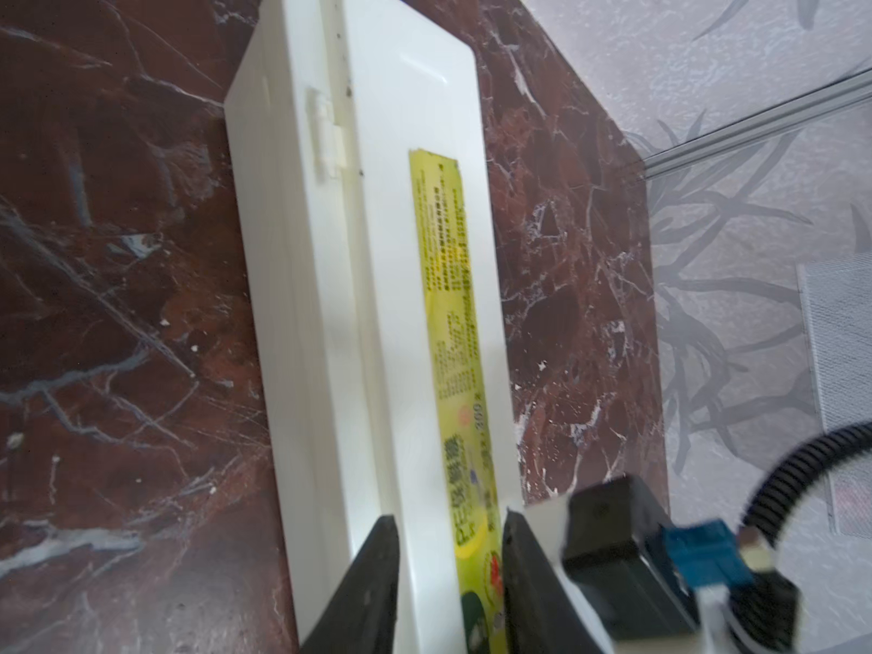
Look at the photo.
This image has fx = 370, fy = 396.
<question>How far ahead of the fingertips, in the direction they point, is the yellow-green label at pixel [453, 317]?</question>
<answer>approximately 8.3 centimetres</answer>
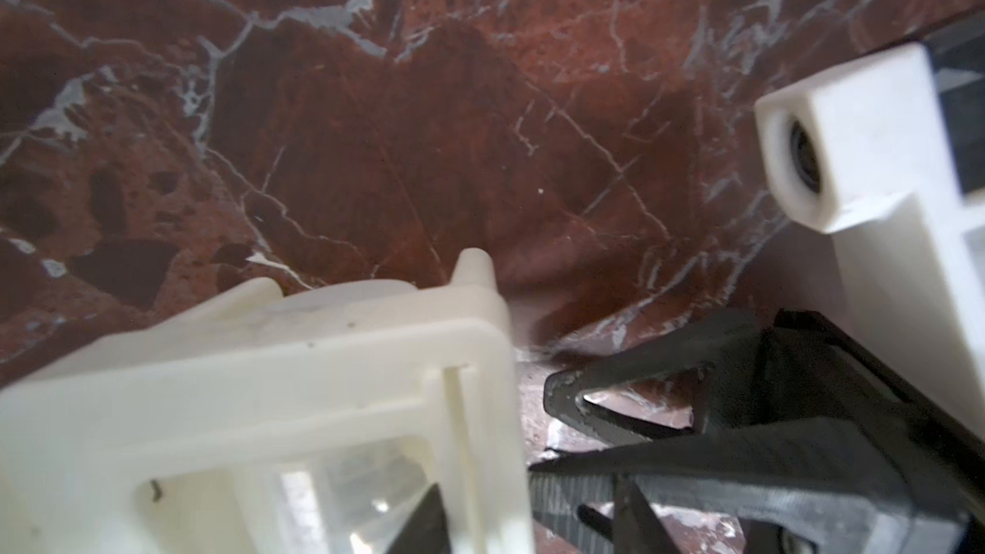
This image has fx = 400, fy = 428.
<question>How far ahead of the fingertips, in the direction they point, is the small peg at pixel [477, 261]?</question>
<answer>approximately 6.9 centimetres</answer>
